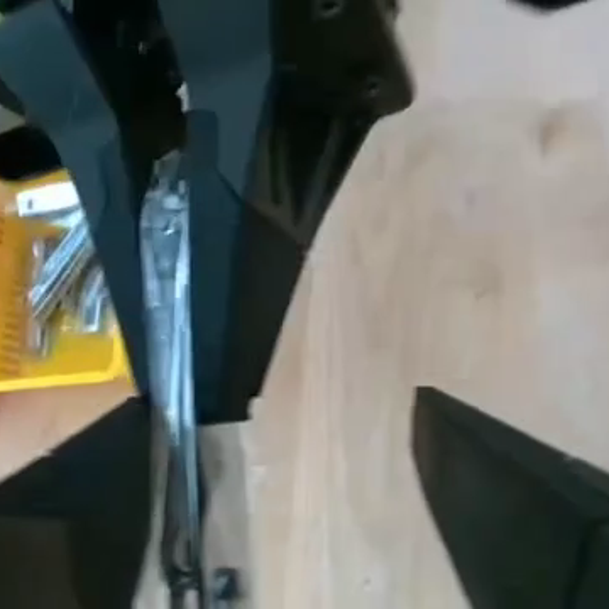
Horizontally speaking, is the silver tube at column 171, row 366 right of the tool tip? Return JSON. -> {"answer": false}
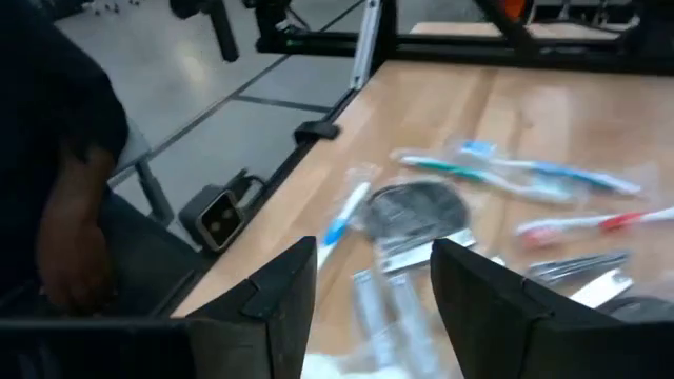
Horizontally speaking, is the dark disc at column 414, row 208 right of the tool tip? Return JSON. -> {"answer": true}
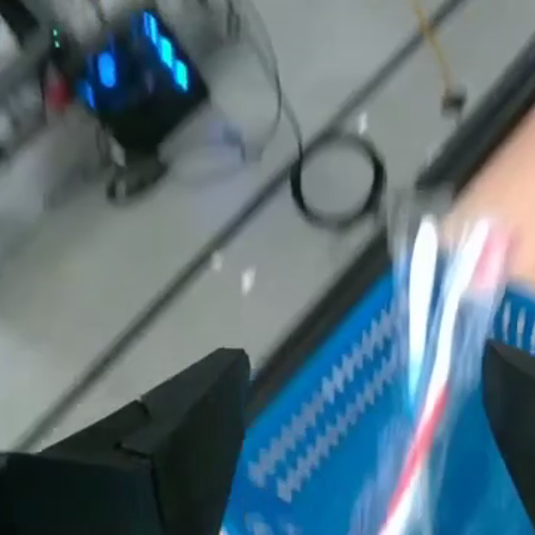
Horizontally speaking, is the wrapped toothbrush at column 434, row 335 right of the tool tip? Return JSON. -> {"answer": true}
